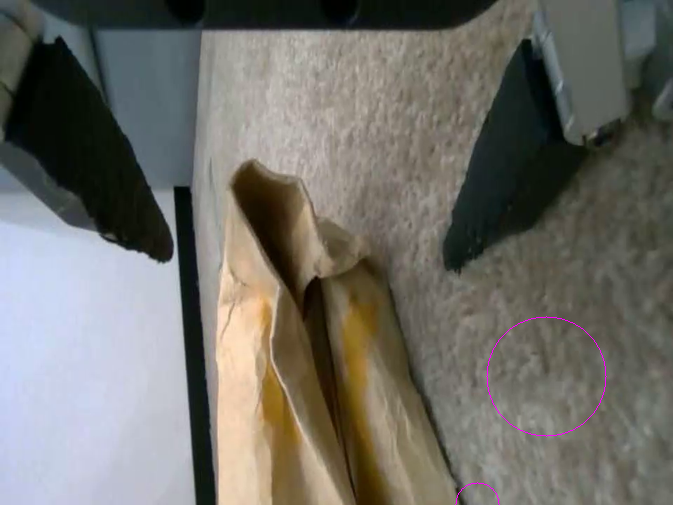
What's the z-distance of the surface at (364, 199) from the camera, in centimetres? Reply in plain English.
The scene depth at the surface at (364, 199) is 16.2 centimeters.

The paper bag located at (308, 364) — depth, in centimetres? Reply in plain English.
The distance between the lens and the paper bag located at (308, 364) is 12.6 centimeters.

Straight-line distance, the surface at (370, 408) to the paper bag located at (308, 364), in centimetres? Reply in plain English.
The paper bag located at (308, 364) lies at a distance from the surface at (370, 408) of about 2.6 centimeters.

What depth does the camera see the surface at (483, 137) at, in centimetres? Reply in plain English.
The z-distance from the camera to the surface at (483, 137) is 9.2 centimeters.

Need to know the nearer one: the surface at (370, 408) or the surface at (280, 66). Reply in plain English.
Comparing how far the surface at (370, 408) and the surface at (280, 66) are from the camera, the nearer is the surface at (370, 408).

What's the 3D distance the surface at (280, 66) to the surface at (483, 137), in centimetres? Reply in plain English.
The segment joining the surface at (280, 66) and the surface at (483, 137) has a length of 20.5 centimeters.

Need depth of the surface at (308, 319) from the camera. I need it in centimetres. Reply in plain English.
Relative to the camera, the surface at (308, 319) sits at a depth of 13.9 centimeters.

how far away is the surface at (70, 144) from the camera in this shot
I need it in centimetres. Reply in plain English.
The camera's distance to the surface at (70, 144) comes out to 8.0 centimeters.

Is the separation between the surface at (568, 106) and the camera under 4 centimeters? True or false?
False

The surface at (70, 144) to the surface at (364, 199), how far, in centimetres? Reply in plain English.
The distance from the surface at (70, 144) to the surface at (364, 199) is 11.2 centimeters.

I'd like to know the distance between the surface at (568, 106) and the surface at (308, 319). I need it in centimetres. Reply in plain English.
The distance separating the surface at (568, 106) and the surface at (308, 319) is roughly 10.1 centimeters.

